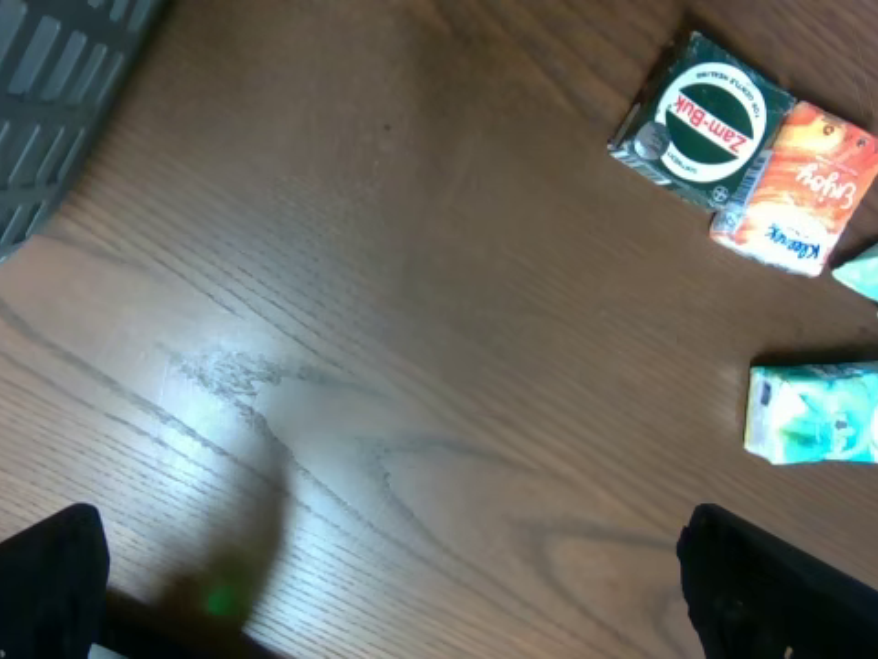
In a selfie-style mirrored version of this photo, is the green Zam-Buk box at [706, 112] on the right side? No.
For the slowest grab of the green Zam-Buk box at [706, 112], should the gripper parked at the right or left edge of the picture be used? Left.
